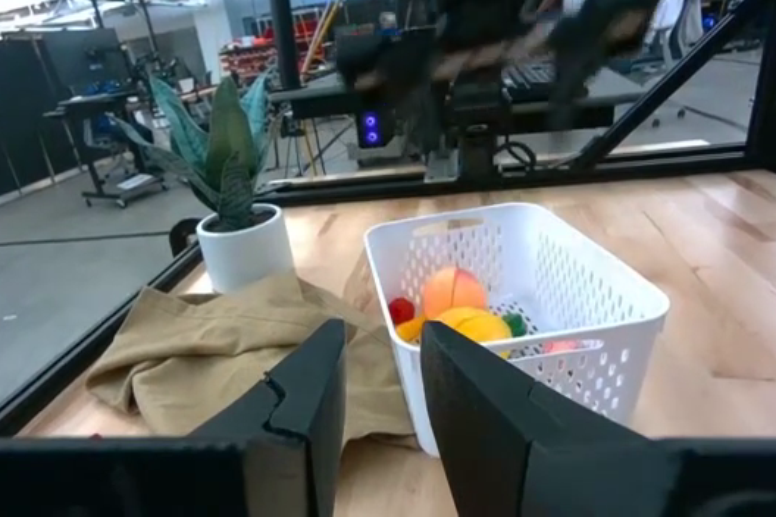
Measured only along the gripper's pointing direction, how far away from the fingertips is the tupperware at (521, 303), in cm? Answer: 28.3 cm
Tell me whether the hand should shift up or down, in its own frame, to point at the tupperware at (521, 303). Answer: down
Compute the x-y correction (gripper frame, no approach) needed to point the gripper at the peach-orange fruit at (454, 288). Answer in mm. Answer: 76 mm to the right; 92 mm down
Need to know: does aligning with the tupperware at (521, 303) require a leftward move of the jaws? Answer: no
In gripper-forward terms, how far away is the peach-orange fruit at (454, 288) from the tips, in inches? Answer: 9.4 in
